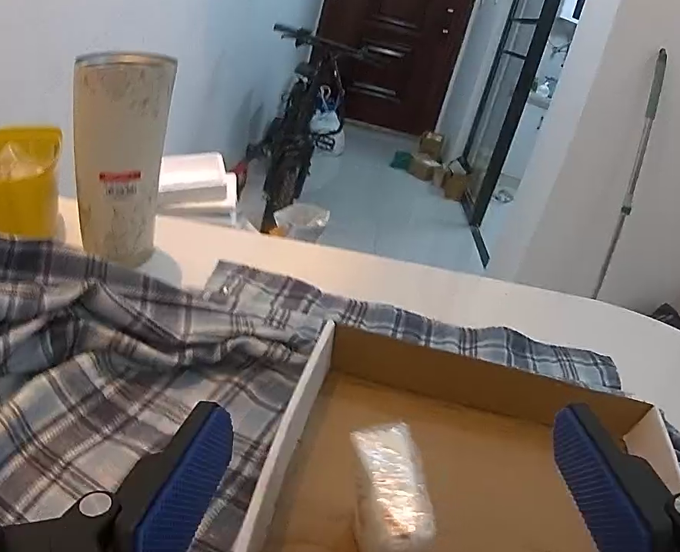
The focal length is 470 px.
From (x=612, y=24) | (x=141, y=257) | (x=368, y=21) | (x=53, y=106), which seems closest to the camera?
(x=141, y=257)

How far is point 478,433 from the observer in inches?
11.06

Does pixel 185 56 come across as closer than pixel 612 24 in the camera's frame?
No

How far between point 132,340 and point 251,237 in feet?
0.677

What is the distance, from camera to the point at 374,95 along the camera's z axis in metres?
3.785

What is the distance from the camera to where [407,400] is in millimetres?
296

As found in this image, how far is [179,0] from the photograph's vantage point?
114.2 cm

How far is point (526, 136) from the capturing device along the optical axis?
2.393m

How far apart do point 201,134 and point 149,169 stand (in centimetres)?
154.4

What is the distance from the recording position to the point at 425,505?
0.158 m

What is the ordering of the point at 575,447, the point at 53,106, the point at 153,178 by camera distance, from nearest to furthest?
the point at 575,447
the point at 153,178
the point at 53,106

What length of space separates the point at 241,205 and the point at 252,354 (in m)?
1.722

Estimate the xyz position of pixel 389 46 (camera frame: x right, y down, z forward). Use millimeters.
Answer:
(372, -1898, 3574)

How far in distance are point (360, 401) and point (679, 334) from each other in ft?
1.489

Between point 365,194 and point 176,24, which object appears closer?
point 176,24

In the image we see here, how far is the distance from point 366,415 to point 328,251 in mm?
213

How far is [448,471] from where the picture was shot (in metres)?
0.252

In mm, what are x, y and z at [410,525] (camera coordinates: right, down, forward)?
(23, 87, 147)

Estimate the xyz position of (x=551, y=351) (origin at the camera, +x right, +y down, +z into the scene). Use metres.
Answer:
(0.188, 0.068, 0.388)

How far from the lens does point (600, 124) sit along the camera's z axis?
1.241 metres

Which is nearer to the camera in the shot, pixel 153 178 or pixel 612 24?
pixel 153 178

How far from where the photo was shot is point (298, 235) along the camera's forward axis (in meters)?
1.578

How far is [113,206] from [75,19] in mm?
707
